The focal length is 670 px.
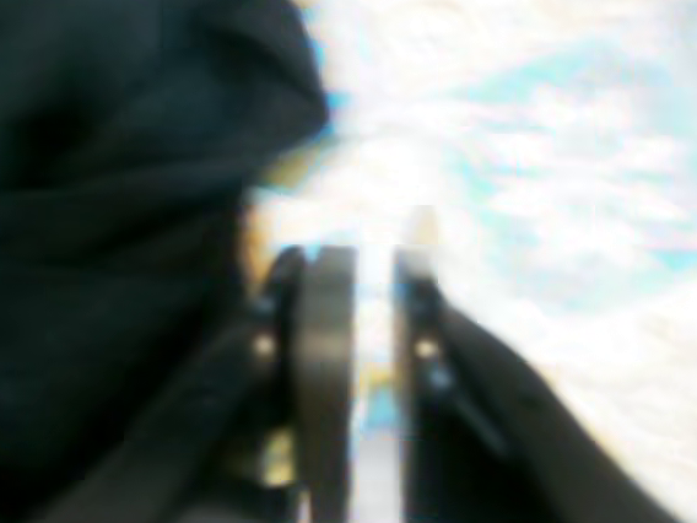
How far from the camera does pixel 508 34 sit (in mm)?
232

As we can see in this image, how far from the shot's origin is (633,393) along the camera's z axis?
0.639ft

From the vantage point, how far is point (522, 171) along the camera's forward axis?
0.217 meters

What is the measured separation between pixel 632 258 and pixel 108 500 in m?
0.182

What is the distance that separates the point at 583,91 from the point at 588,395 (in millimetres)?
99

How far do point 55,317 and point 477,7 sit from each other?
0.168 metres

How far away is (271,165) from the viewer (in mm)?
210

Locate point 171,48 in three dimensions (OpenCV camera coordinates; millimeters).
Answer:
(-54, -64, 213)

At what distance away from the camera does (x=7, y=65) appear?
0.207 meters

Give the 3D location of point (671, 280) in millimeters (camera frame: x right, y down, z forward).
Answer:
(99, 6, 204)

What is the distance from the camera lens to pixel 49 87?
8.11 inches

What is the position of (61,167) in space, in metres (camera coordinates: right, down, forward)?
(-0.085, -0.027, 0.206)

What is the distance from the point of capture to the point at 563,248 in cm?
20.9

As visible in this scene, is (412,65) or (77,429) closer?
(77,429)

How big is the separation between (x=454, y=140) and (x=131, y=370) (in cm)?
12.2

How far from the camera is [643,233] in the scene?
0.209 metres

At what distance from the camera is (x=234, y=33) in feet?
0.691

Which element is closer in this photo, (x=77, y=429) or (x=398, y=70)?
(x=77, y=429)

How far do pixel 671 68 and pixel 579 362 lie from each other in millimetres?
104
